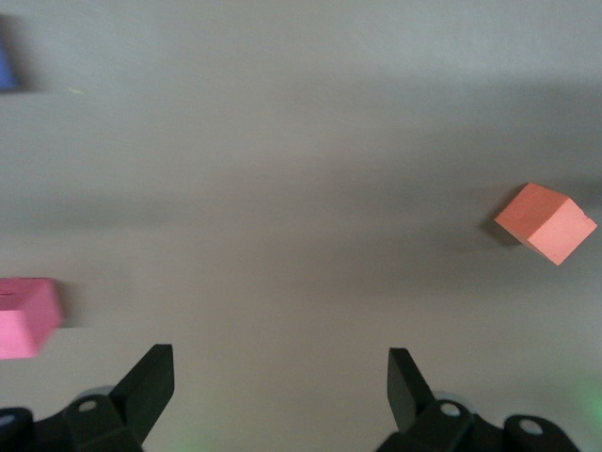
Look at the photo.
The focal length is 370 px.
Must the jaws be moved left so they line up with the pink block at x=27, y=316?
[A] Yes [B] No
A
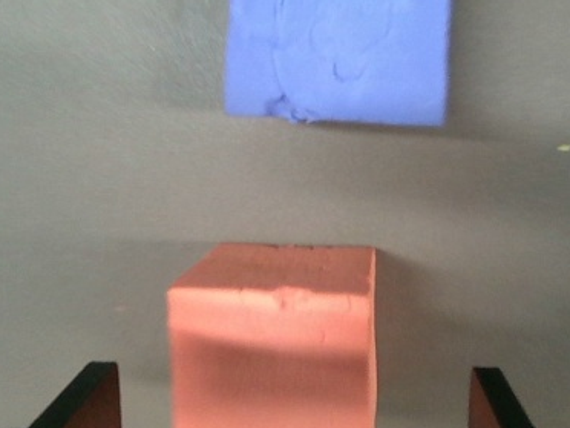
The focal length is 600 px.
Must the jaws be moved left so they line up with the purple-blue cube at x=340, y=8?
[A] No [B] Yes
A
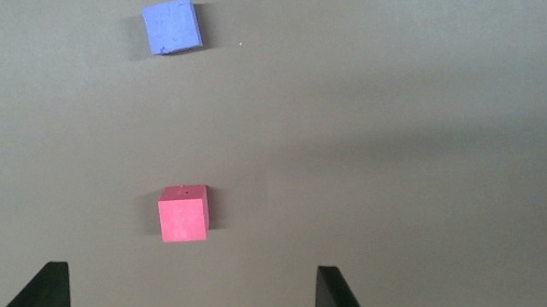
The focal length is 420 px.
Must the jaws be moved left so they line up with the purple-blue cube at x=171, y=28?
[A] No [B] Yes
B
